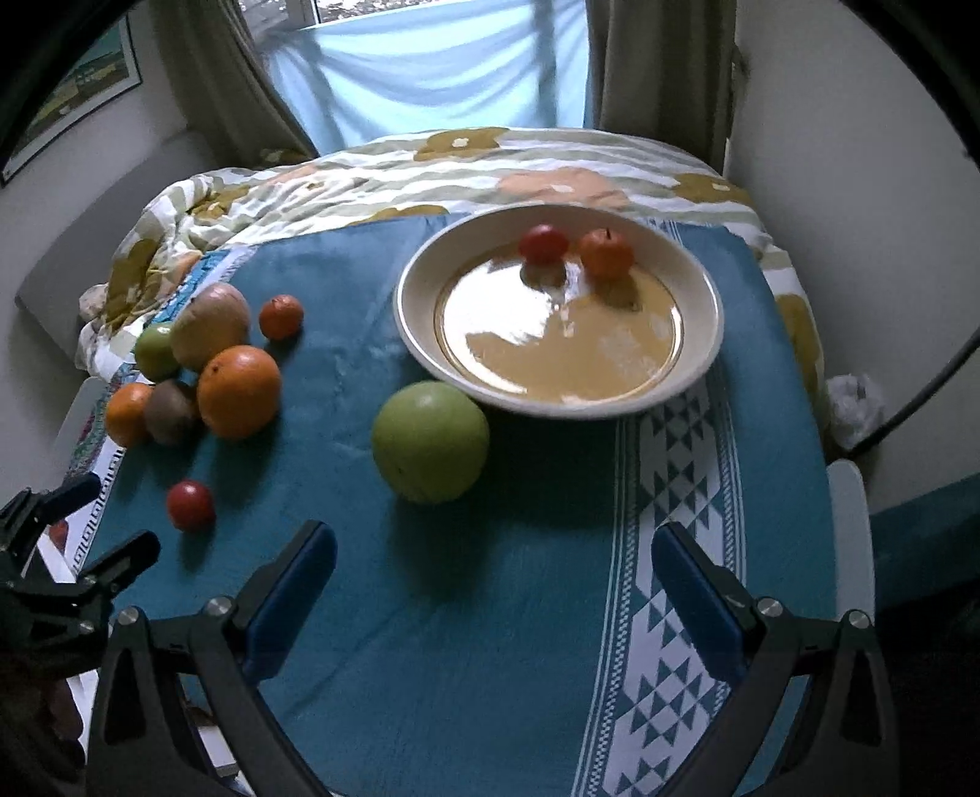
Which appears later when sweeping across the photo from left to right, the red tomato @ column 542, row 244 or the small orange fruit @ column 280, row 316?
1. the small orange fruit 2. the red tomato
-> 2. the red tomato
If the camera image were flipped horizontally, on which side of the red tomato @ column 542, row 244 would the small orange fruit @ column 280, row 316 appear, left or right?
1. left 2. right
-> 2. right
